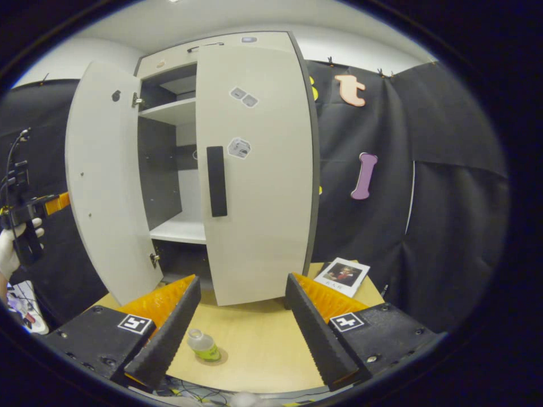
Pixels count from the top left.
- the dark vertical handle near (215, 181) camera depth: 331 millimetres
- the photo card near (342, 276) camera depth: 639 millimetres
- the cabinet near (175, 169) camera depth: 665 millimetres
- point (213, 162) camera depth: 321 millimetres
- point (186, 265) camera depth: 640 millimetres
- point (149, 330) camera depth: 49 millimetres
